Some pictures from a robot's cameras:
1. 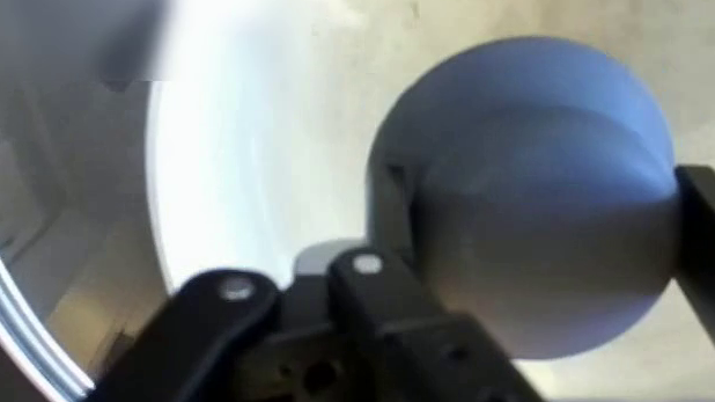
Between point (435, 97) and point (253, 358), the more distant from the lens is point (435, 97).
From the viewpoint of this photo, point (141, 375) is 4.0 in away.
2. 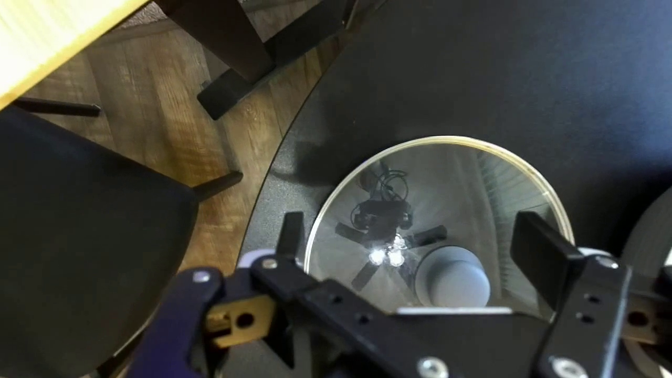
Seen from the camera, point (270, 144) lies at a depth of 46.0 in.
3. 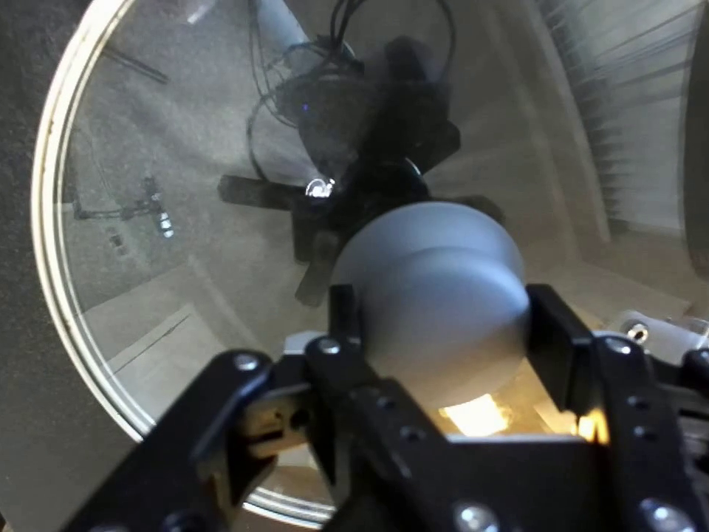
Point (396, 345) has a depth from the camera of 6.1 in.
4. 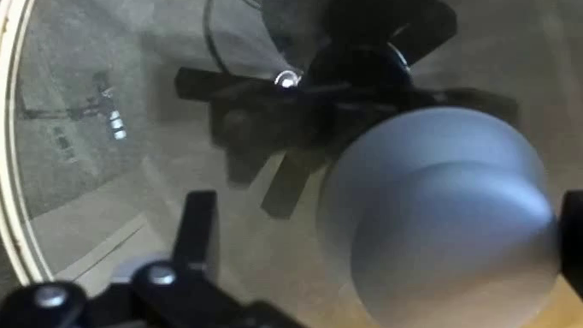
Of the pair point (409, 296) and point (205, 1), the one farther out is point (205, 1).
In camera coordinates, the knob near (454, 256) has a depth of 6.1 in.
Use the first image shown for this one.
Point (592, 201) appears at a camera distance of 5.9 in.
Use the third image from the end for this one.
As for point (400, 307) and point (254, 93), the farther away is point (254, 93).
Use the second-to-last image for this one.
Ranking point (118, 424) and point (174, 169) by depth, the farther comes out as point (118, 424).
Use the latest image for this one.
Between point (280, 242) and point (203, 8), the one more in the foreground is point (203, 8).
